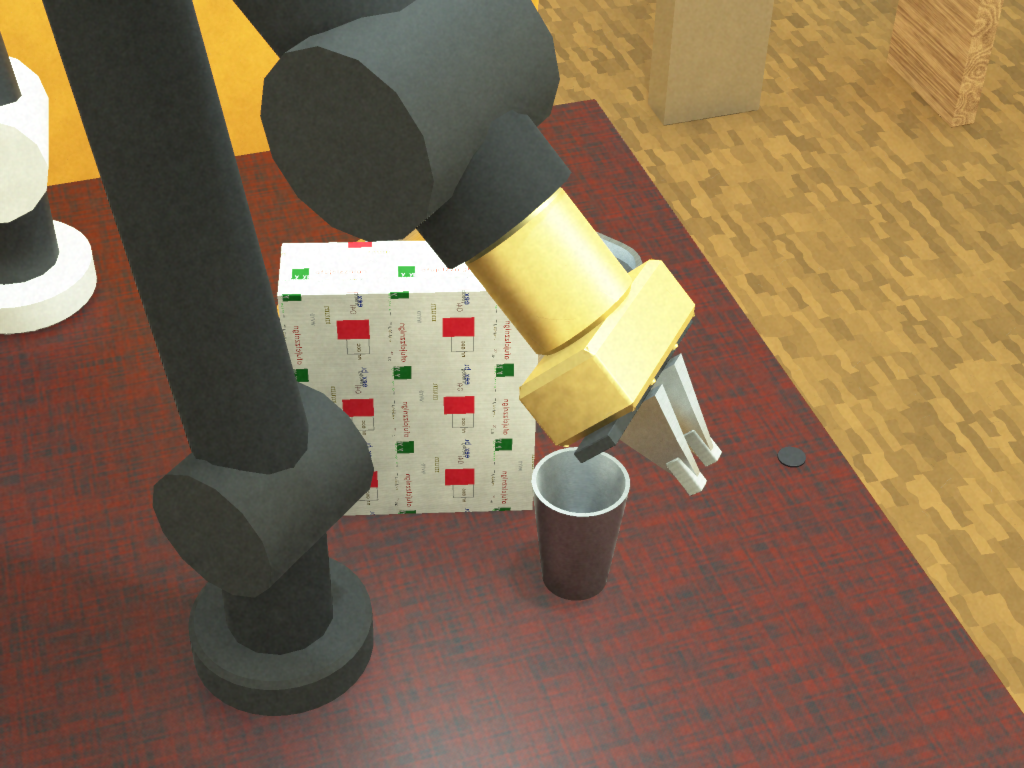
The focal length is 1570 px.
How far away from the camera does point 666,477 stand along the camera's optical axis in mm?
1199

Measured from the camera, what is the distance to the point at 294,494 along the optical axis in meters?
0.93

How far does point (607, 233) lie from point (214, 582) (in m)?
0.60

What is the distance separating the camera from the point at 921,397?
241.0 cm

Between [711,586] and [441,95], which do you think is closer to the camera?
[441,95]

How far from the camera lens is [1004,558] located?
216.1cm

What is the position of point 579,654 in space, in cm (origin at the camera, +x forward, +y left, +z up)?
(106.9, -4.6, -18.4)

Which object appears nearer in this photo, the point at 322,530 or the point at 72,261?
the point at 322,530

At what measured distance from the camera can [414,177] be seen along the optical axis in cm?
65.7

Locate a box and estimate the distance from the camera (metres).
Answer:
[413,373], 1.075 metres

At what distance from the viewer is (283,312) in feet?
3.39

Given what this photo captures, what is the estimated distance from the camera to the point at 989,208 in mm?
2795

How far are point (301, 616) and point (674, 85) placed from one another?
2.09 m

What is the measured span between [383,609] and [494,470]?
0.425 ft

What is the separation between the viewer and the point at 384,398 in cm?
108.8

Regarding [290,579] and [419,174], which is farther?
[290,579]

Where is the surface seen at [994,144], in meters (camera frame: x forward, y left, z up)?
(2.954, -0.905, 0.449)

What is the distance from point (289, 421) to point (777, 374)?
0.51m
